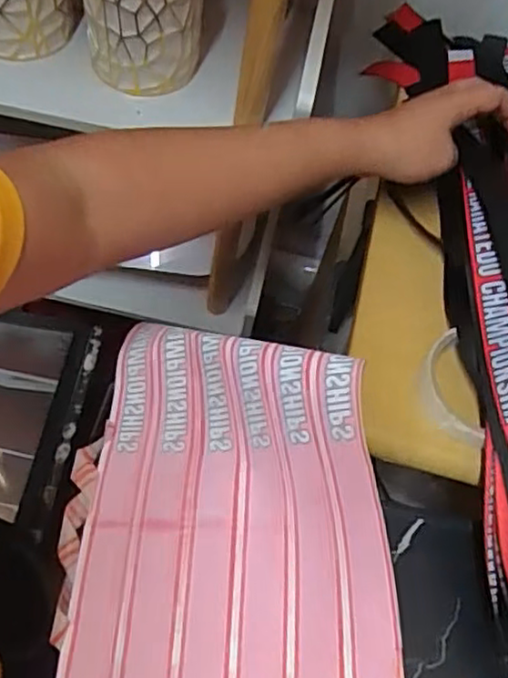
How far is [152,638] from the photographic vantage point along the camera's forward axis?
40.6 cm

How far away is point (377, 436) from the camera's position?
18.02 inches

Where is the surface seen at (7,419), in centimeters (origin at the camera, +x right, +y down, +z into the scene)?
(-47.0, 15.4, 121.5)

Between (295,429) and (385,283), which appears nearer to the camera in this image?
(295,429)

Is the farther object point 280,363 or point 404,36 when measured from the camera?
point 404,36

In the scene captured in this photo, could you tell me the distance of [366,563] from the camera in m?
0.394

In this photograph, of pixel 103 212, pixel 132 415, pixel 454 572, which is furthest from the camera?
pixel 132 415

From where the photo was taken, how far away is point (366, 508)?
0.397 meters

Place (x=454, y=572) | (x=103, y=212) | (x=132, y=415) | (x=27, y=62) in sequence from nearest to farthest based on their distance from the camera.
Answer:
(x=103, y=212)
(x=454, y=572)
(x=132, y=415)
(x=27, y=62)

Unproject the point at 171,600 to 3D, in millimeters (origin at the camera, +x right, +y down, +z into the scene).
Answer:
(-53, 169, 417)

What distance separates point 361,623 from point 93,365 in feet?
2.076

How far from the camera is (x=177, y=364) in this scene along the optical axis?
0.497 metres

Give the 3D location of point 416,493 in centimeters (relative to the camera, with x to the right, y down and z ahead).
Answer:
(15.2, 14.5, 61.7)

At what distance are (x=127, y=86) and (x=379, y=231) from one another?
0.261 meters

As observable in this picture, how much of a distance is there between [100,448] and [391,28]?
0.503 metres

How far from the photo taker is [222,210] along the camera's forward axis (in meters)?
0.435

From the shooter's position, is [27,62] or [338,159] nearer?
[338,159]

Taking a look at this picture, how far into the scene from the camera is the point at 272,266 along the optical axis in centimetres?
107.4

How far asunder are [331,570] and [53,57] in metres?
0.512

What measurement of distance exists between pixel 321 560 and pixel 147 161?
0.271 metres

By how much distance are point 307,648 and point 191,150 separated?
320 millimetres

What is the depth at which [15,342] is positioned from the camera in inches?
38.00

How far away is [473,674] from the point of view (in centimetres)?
41.8
